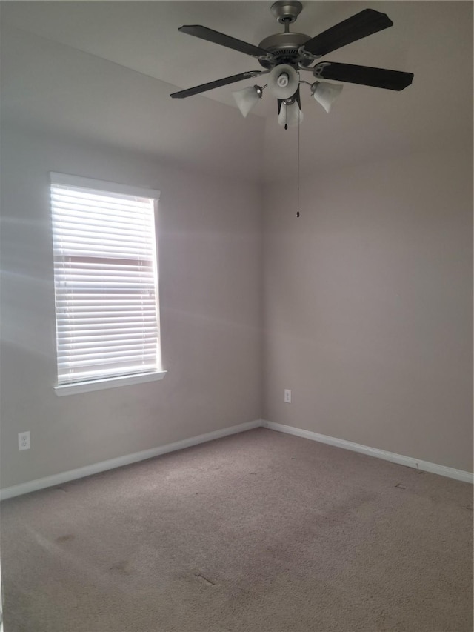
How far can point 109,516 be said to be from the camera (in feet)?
9.20

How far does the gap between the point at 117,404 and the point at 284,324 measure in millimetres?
1784

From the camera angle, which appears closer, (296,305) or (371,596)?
(371,596)

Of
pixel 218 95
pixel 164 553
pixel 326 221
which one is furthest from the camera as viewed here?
pixel 326 221

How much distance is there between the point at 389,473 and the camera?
348 centimetres

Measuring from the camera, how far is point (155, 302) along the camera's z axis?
3.85m

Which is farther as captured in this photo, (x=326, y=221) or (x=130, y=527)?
(x=326, y=221)

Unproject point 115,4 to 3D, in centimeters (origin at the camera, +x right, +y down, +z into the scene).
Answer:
(-60, -153, 222)

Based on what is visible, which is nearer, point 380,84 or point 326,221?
point 380,84

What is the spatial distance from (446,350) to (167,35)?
2.82 meters

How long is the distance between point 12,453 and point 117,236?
5.72 ft

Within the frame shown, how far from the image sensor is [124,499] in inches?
120

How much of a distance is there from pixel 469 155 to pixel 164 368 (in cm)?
287

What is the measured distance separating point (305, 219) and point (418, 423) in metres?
2.04

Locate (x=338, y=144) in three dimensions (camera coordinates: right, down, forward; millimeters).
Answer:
(828, -1401, 3705)

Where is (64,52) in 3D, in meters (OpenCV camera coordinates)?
(-1.00, -1.52, 2.61)

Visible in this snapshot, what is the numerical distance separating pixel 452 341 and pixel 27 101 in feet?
11.0

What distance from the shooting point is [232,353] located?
4430mm

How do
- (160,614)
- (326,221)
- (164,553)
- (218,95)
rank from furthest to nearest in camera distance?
(326,221), (218,95), (164,553), (160,614)

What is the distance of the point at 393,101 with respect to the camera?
10.3ft

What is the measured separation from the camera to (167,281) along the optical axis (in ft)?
12.8

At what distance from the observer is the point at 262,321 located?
4668 mm

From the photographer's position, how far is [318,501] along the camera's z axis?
119 inches
